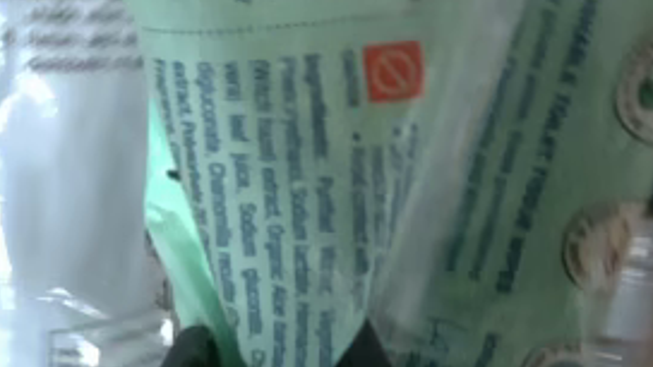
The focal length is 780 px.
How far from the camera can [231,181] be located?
0.299 feet

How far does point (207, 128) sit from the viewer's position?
92 mm

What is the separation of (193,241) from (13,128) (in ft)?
0.148

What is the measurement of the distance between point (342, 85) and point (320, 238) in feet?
0.060

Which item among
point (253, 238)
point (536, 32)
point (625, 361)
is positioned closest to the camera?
point (253, 238)

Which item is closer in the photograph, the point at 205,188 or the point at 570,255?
the point at 205,188

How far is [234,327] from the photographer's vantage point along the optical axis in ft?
0.294

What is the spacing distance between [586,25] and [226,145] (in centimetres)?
6.9

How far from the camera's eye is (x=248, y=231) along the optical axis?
91 mm

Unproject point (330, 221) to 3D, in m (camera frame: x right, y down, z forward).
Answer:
(0.000, 0.004, 0.092)

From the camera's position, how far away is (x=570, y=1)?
0.125 metres

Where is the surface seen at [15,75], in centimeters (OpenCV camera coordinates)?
(-4.9, -1.7, 11.8)

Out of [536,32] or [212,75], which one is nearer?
[212,75]

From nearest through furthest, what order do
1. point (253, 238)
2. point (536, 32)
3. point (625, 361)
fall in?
point (253, 238) < point (536, 32) < point (625, 361)

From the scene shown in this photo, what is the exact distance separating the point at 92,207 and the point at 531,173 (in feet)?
0.239

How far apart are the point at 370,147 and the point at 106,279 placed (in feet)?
0.190

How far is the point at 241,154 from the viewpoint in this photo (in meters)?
0.091

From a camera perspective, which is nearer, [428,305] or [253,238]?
[253,238]

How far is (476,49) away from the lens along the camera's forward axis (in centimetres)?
12.2

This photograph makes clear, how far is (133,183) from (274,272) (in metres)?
0.042

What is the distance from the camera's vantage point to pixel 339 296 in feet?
0.302

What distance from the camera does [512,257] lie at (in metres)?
0.138

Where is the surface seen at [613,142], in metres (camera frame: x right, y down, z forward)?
(0.049, -0.007, 0.137)
